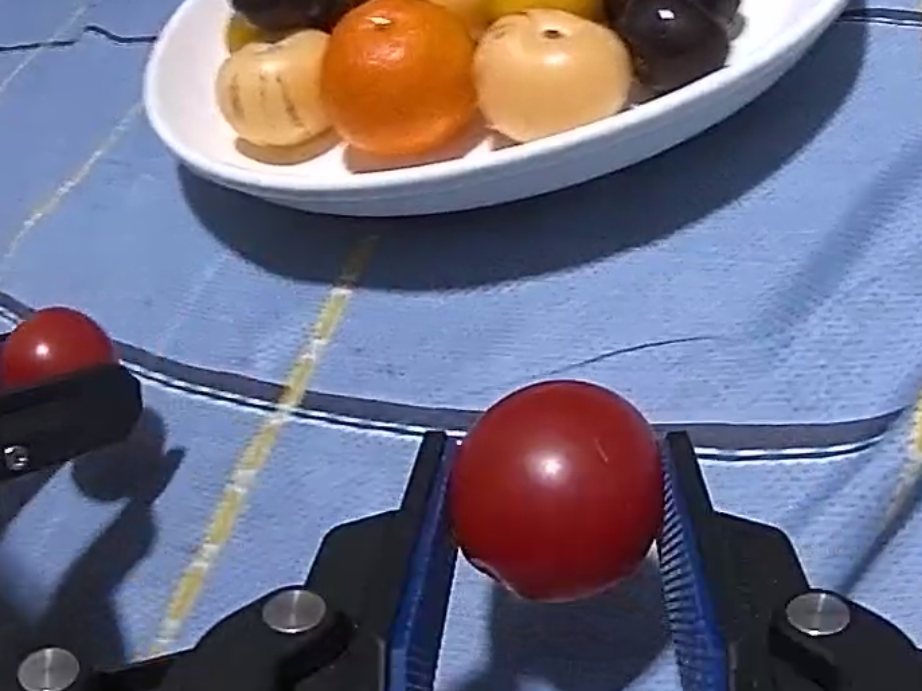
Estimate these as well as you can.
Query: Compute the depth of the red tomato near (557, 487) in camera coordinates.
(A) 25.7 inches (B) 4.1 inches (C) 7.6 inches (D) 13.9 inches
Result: (B) 4.1 inches
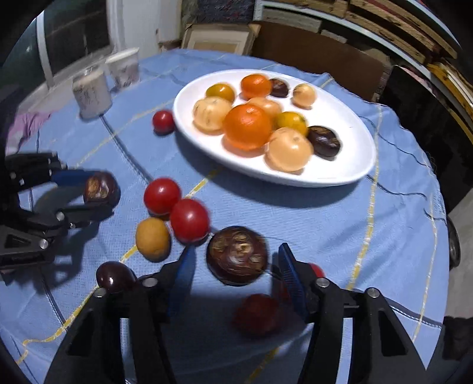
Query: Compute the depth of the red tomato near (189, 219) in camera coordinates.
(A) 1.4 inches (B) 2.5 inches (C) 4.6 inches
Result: (C) 4.6 inches
